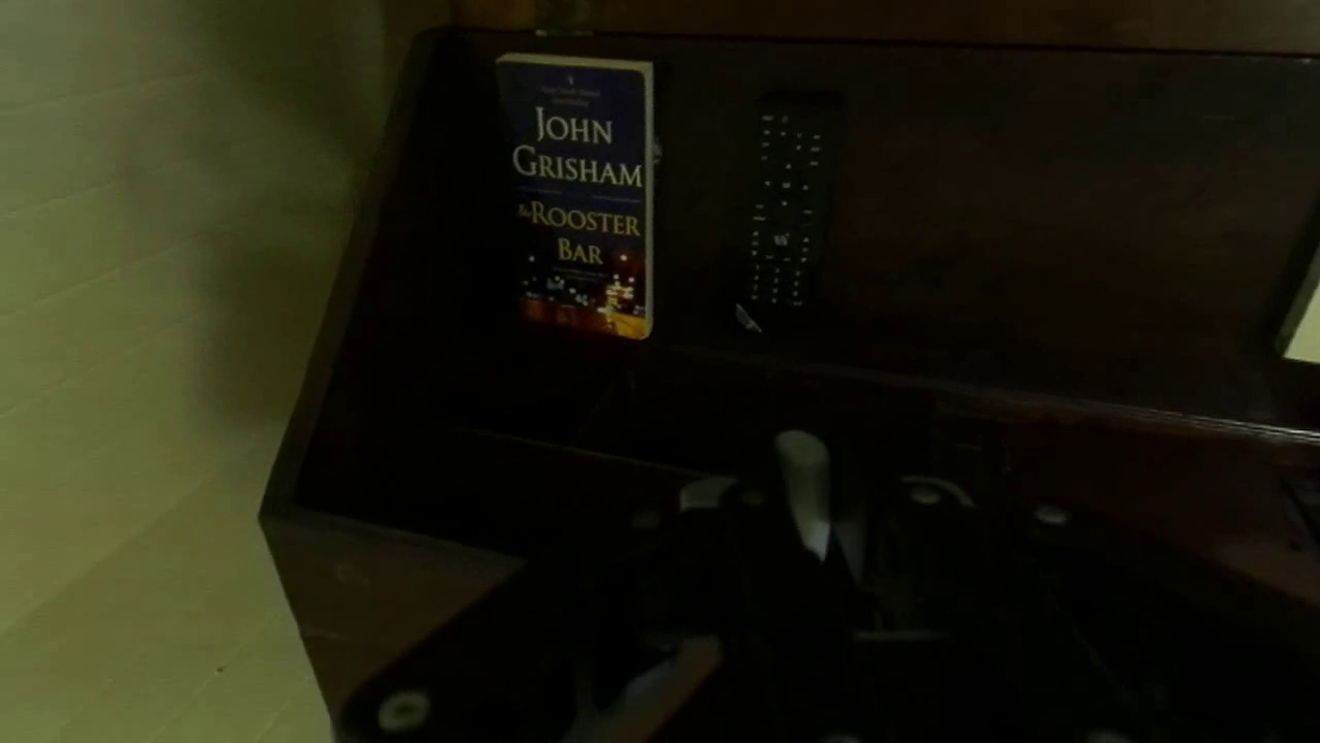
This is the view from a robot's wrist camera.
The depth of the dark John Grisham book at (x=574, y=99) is 492 mm.
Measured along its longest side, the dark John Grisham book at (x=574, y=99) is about 194 mm.
